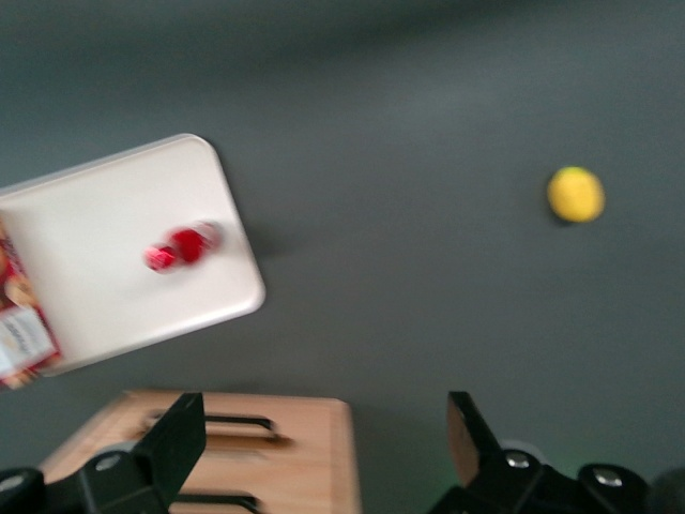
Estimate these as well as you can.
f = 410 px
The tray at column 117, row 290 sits 23 inches from the camera.
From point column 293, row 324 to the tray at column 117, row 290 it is 10 inches.
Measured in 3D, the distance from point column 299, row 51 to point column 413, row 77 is 6 inches.
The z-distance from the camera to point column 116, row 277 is 23 inches.
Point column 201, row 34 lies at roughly 21 inches from the camera.
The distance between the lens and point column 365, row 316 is 24 inches.
